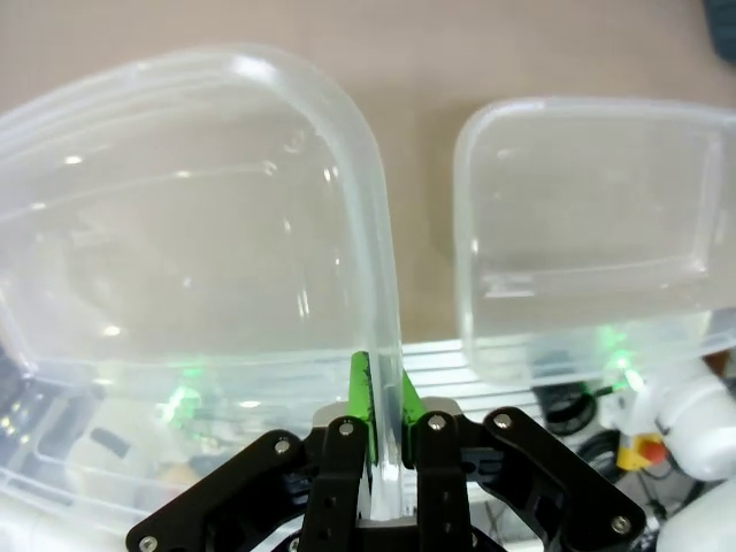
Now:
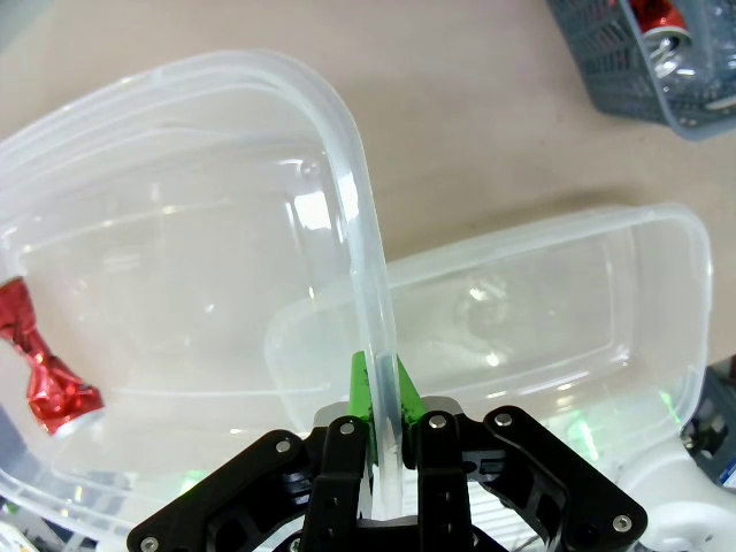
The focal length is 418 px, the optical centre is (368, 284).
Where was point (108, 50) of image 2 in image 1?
out of view
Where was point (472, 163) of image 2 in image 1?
[624, 52]
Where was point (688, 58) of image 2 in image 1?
out of view
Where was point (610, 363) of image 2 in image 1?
[683, 274]
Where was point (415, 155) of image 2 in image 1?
[582, 28]
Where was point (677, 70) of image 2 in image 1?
out of view
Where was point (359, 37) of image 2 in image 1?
out of view
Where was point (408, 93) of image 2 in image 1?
out of view
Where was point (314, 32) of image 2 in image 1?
out of view
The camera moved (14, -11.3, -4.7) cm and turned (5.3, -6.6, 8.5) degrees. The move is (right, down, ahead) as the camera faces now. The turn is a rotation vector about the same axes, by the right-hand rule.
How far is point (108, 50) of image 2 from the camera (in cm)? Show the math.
Match in image 1: out of view, so can't triangulate
Depth: about 29.5 cm
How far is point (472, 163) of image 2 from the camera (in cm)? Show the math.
Match in image 1: (624, 52)
Lens distortion: too large to triangulate
Depth: about 31.3 cm
